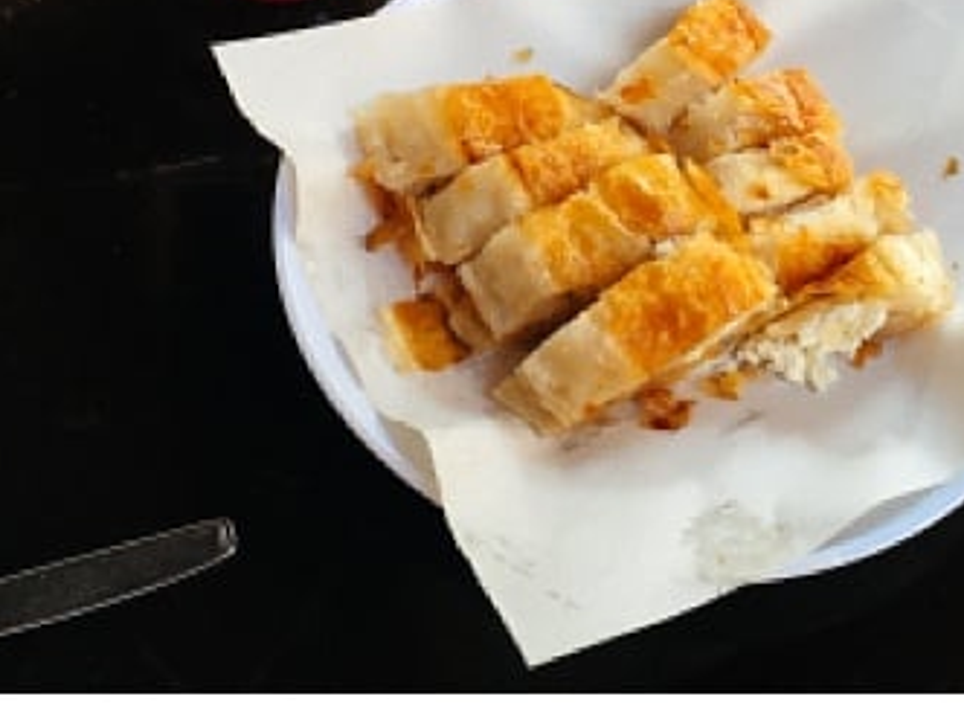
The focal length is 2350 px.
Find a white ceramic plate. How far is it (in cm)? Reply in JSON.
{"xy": [410, 445], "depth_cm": 63.6}
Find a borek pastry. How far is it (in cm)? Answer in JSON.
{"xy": [640, 332], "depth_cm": 64.4}
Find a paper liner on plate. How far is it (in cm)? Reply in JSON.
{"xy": [898, 114], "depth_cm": 74.0}
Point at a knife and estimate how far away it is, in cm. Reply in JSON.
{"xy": [13, 599], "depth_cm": 61.6}
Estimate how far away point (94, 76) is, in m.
0.757
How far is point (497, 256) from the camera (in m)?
0.669
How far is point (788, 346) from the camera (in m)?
0.666
